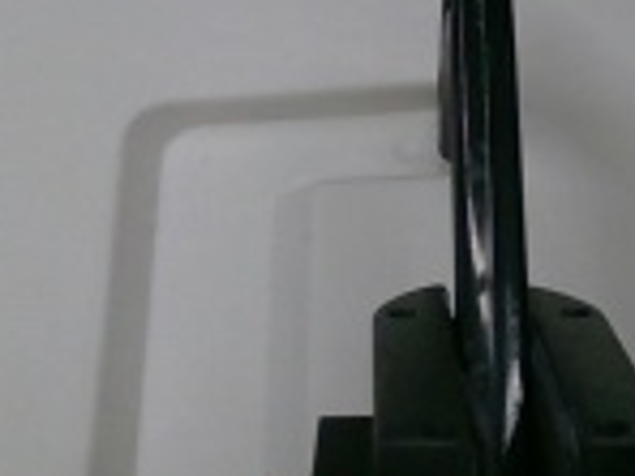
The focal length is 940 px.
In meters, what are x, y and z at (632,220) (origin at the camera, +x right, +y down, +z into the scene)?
(0.046, -0.003, 0.132)

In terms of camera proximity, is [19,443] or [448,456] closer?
[448,456]

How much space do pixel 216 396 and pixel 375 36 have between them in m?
0.065

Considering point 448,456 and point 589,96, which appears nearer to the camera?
point 448,456

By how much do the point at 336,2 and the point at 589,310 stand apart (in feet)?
0.287

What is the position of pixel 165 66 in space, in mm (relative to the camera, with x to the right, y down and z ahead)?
(-26, -29, 166)

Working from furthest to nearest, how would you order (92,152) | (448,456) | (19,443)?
1. (92,152)
2. (19,443)
3. (448,456)

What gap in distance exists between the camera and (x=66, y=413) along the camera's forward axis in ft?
0.452

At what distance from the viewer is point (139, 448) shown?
141 millimetres

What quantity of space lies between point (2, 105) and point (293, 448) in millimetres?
82

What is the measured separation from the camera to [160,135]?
16.5cm

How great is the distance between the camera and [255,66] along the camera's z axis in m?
0.162

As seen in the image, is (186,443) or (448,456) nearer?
(448,456)

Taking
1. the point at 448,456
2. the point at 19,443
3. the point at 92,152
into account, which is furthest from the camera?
the point at 92,152

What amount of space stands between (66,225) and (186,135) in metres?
0.026

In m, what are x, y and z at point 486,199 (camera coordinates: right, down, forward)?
(0.017, -0.004, 0.090)

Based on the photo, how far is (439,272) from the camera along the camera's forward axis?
0.139 meters

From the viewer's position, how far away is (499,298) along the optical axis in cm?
8.8

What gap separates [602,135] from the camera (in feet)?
0.459

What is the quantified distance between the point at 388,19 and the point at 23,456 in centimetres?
9.0

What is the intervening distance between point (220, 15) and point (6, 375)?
71 mm

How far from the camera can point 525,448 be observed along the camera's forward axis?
8.4 cm

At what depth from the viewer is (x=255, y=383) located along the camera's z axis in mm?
140
